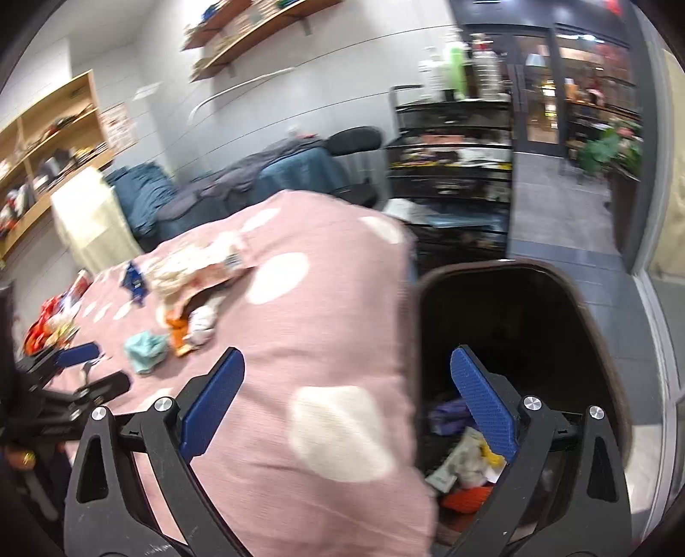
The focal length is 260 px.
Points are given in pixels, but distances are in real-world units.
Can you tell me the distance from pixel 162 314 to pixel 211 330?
0.126 m

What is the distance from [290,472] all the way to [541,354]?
0.347 m

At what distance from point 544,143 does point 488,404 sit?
4373 mm

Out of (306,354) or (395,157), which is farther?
(395,157)

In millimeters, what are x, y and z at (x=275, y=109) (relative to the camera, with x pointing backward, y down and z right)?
(-1363, -1045, -447)

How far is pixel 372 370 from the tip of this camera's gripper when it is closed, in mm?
87

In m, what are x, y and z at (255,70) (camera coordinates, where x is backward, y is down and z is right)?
(-1.212, -1.301, -0.580)

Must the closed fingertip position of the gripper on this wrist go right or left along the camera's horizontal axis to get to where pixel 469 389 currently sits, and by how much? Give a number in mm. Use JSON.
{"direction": "right", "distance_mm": 47}

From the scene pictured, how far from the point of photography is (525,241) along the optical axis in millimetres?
1399

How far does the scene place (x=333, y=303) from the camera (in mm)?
228

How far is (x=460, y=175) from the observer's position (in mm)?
565

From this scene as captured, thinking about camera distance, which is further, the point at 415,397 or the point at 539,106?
the point at 539,106

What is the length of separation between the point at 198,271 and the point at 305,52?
4.650 feet

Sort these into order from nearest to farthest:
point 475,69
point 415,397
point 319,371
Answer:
point 319,371, point 415,397, point 475,69

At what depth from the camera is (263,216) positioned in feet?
1.322

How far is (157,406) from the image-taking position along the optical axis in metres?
0.061

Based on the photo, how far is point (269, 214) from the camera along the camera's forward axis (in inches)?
15.69

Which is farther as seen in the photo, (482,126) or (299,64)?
(299,64)

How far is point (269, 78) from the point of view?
4.021 feet

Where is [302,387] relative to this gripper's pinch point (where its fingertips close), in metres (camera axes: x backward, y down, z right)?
(-0.024, 0.033, -0.029)

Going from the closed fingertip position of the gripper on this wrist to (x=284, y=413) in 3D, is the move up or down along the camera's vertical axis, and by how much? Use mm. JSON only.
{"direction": "down", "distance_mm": 44}

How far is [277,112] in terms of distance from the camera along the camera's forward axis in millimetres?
1379

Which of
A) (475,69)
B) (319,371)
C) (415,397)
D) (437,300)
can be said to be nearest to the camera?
(319,371)

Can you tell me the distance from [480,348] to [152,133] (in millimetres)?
3469

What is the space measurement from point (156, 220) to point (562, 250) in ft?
8.999

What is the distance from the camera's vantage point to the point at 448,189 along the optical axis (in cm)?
58.2

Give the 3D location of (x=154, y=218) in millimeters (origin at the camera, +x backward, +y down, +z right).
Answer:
(-1513, -426, -1411)
